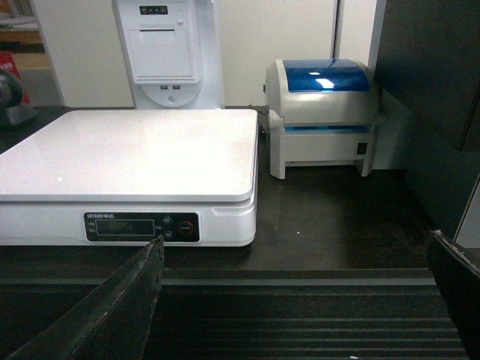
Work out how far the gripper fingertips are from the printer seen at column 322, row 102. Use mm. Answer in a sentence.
From the end effector fingertips to the printer seen at column 322, row 102 it is 415 millimeters.
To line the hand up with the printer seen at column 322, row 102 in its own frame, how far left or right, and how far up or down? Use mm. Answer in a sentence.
The alignment correction needed for the printer seen at column 322, row 102 in the gripper frame is 76 millimeters to the right and 79 millimeters down.
